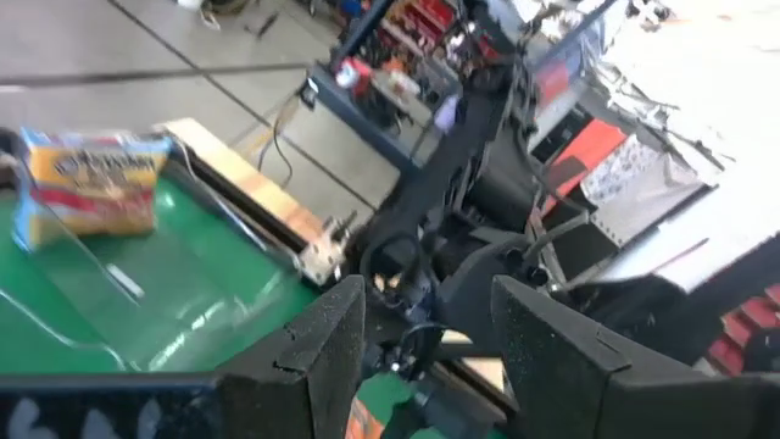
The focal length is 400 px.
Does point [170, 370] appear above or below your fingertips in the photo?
Below.
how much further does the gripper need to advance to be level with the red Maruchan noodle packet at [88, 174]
Roughly 27.3cm.
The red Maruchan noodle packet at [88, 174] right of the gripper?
No.
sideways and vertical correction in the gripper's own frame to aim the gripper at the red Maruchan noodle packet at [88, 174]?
Left: 30.6cm, then down: 2.9cm.
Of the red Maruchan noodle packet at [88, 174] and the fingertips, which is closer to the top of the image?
The red Maruchan noodle packet at [88, 174].
